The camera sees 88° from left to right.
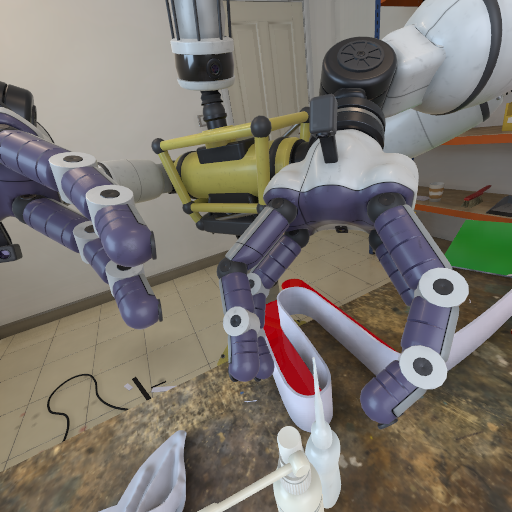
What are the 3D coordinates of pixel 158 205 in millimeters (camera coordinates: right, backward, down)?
(-807, -2170, -418)

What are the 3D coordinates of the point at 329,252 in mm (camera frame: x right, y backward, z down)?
(675, -2408, -32)

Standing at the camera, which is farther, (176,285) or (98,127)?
(176,285)

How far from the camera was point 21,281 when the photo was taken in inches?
75.78

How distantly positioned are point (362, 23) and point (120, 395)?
3107mm

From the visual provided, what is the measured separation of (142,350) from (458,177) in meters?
2.419

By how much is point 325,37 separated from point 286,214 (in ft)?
9.440

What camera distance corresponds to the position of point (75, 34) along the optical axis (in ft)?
5.379

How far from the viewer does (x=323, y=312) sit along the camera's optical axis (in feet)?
1.450

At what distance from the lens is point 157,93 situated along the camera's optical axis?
6.307 ft

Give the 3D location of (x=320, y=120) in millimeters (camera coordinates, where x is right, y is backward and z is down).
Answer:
(47, -192, -99)

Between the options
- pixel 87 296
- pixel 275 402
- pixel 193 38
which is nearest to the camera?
pixel 275 402

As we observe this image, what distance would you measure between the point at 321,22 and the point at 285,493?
10.103 feet

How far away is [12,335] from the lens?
1.995 m

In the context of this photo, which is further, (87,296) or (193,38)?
(87,296)

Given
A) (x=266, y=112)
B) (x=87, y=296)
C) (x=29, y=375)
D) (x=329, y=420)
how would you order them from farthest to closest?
(x=266, y=112), (x=87, y=296), (x=29, y=375), (x=329, y=420)

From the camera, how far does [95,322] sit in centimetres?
197.5

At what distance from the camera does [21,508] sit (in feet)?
0.931

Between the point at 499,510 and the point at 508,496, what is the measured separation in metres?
0.017

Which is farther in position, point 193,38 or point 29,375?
point 29,375

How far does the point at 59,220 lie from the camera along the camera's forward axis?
22.1 cm

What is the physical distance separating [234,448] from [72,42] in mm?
2348

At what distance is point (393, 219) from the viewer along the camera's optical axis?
0.678ft
